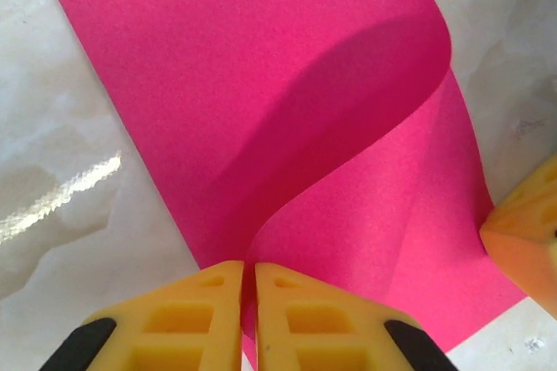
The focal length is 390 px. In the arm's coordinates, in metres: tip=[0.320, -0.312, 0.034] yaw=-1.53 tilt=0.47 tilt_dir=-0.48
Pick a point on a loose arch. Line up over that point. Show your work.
Loose arch: at (264, 49)
Going straight down, the gripper lands at: (235, 255)
Gap right in the image ≈ 0.007 m
Gap up in the image ≈ 0.059 m
Image right, in the arm's axes = (cos(yaw), sin(yaw)) = (cos(-1.53), sin(-1.53)) = (0.041, -0.999)
Image up, in the arm's axes = (-sin(yaw), cos(yaw)) = (0.999, 0.041)
Move = gap right * image right + gap up * image up = 0.007 * (0.041, -0.999) + 0.059 * (0.999, 0.041) = (0.059, -0.005) m
Goal = tip + move = (0.320, -0.312) + (0.059, -0.005) = (0.379, -0.317) m
Distance to move = sqrt(0.059^2 + (-0.005)^2) = 0.059 m
Lined up to begin with (within 0.02 m)? 0.059 >= 0.02, so no
